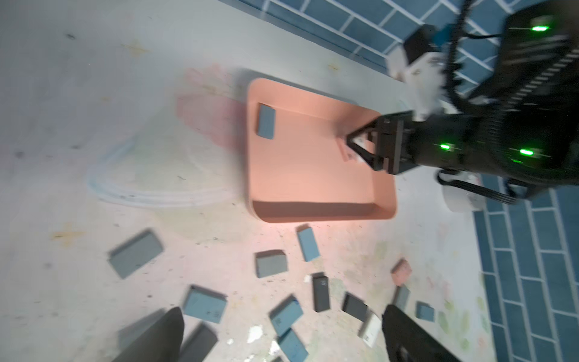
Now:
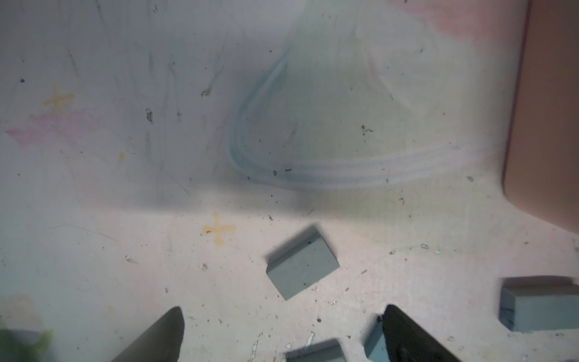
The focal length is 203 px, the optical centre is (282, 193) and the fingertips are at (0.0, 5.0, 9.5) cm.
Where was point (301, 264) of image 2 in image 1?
[136, 252]
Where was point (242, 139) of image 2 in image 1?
[100, 176]
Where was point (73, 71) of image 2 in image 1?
out of view
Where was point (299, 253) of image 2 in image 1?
[134, 244]
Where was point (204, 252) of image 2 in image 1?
[51, 253]
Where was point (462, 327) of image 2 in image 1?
[240, 284]
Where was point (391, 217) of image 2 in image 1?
[196, 223]
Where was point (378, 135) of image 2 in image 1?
[187, 181]
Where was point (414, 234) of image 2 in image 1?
[209, 232]
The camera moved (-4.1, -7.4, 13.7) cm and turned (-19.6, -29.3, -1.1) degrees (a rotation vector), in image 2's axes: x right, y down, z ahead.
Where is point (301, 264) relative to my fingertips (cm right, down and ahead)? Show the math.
Match in image 1: (136, 252)
Lens distortion: small
With the camera's turn undone = (136, 252) rotated by (19.6, 29.3, 1.1) degrees = (262, 174)
Parallax in y = 174 - 264 = -90 px
Pixels from centre = 174 - 193 = -19 px
Depth = (focal length · move down - pixels from centre · move ahead) / parallax = (203 · (-7.4) - (-19) · 13.7) / (-90) = (-1502.2 - (-260.3)) / (-90) = -1241.9 / (-90) = 13.8 cm
Right of the camera ≈ 1.3 cm
Down from the camera ≈ 4.5 cm
Offset = (right, down, depth) - fingertips = (1.3, 4.5, 13.8) - (0.0, 5.0, 9.5) = (1.3, -0.5, 4.3) cm
Would the fingertips close on that exact spot? no
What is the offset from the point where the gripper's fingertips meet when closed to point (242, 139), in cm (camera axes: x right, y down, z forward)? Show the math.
Match in image 1: (100, 176)
Lens distortion: small, but non-square pixels can throw off triangulation
Depth ≈ 13.2 cm
Right of the camera ≈ -2.7 cm
Down from the camera ≈ -3.3 cm
Offset = (right, down, depth) - fingertips = (-2.7, -3.3, 13.2) - (0.0, 5.0, 9.5) = (-2.7, -8.3, 3.7) cm
Would the fingertips close on that exact spot? no
